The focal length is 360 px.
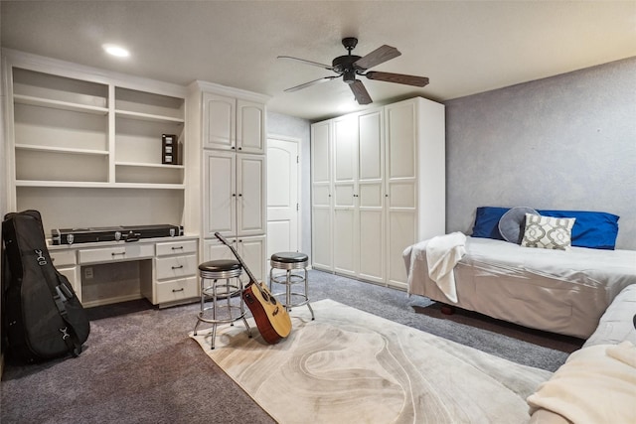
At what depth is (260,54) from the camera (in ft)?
9.70

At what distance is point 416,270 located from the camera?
3.42m

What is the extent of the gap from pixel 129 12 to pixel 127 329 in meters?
2.38

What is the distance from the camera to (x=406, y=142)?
4.07 metres

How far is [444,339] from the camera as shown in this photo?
2.71m

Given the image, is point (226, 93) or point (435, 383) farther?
point (226, 93)

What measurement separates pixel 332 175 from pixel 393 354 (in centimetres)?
296

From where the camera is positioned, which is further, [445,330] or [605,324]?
[445,330]

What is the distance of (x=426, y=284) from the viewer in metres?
3.35

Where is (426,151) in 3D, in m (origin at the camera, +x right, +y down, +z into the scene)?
(1.24, -0.69, 4.04)

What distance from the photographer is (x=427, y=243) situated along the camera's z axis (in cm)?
338

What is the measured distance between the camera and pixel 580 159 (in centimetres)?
334

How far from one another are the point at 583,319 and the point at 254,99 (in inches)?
142

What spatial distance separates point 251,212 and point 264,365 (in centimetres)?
204

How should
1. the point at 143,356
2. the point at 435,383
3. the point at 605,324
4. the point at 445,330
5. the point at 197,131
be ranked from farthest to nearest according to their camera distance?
the point at 197,131
the point at 445,330
the point at 143,356
the point at 435,383
the point at 605,324

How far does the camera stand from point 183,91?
3754mm

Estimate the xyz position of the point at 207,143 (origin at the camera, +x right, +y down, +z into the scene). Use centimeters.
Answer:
(-114, -70, 365)

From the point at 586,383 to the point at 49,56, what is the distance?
395 cm

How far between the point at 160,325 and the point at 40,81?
2420mm

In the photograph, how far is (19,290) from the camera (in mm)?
2289

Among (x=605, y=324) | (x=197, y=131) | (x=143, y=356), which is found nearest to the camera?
(x=605, y=324)

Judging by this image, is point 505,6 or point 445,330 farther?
point 445,330

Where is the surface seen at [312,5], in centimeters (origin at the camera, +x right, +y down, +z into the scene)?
(-3, -129, 222)
